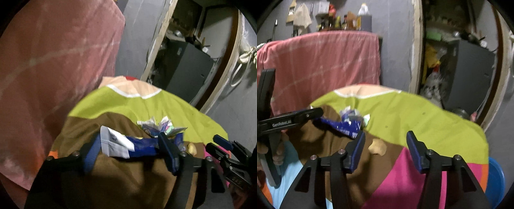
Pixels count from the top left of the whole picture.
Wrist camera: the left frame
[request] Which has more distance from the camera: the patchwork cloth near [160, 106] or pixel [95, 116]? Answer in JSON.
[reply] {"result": "patchwork cloth near [160, 106]"}
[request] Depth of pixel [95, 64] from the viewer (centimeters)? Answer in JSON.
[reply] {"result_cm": 22.8}
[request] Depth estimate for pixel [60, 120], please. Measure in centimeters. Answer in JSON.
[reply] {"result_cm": 17.3}
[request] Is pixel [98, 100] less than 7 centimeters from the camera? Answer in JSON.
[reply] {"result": false}
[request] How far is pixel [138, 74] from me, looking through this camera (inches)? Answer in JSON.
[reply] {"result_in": 25.1}
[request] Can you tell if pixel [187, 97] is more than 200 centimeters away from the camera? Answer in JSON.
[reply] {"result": false}
